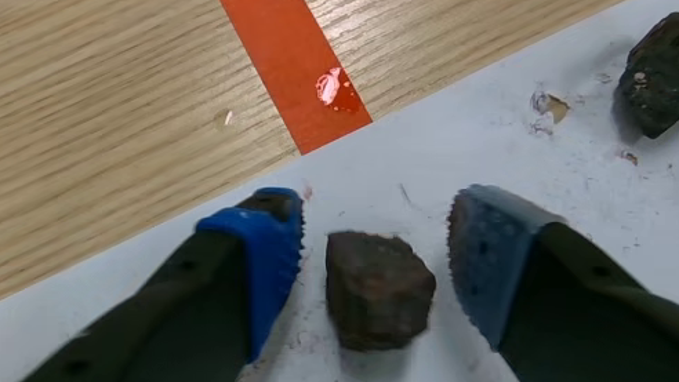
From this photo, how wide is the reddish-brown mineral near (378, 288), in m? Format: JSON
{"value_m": 0.025}
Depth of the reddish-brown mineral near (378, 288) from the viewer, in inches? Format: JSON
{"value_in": 4.8}
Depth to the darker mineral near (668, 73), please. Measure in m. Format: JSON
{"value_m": 0.125}
